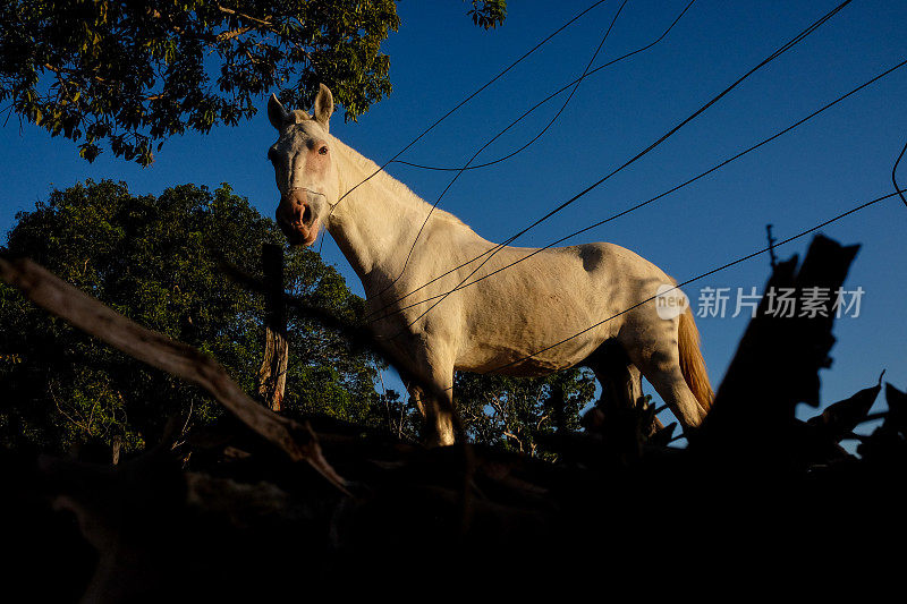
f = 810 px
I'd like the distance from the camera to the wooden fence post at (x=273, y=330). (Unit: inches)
152.2
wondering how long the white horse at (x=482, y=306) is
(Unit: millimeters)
2320
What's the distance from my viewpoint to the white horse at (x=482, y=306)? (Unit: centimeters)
363.5
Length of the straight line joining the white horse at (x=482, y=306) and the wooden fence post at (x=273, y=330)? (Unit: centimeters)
101.9
